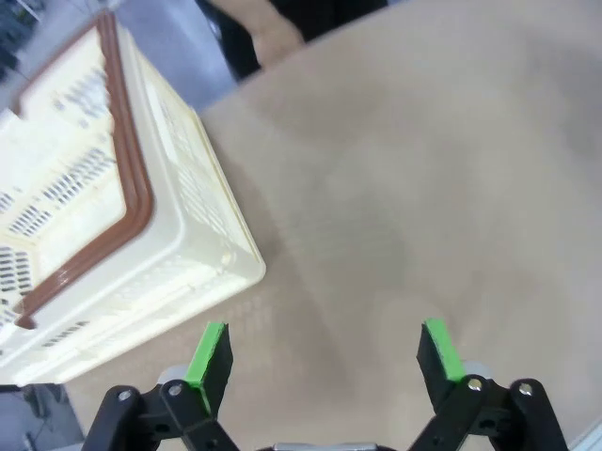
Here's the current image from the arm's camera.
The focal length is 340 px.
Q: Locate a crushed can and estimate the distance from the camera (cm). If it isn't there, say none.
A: none
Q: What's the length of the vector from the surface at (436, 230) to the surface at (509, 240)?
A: Roughly 8.2cm in a straight line.
